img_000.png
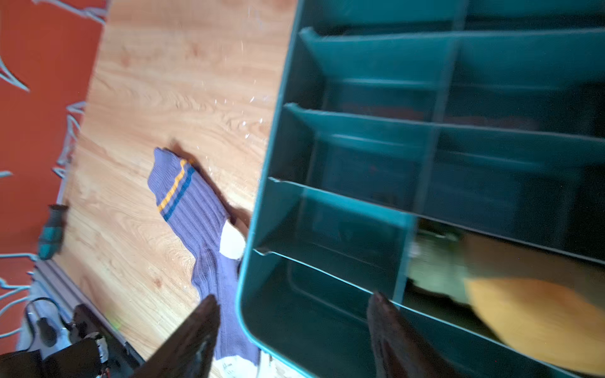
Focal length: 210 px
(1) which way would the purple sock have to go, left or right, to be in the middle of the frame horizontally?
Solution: Right.
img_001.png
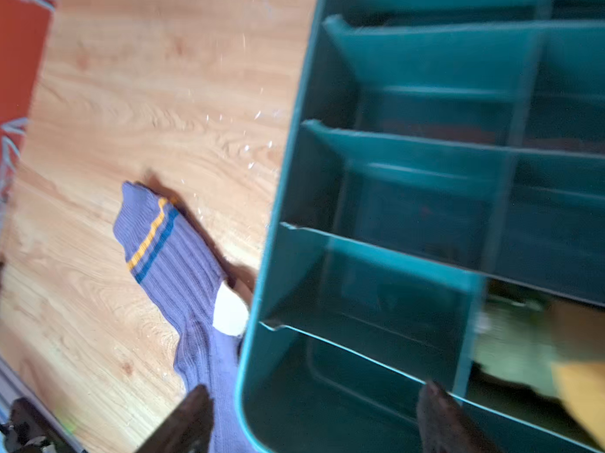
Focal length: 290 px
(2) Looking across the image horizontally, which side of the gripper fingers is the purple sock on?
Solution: Left.
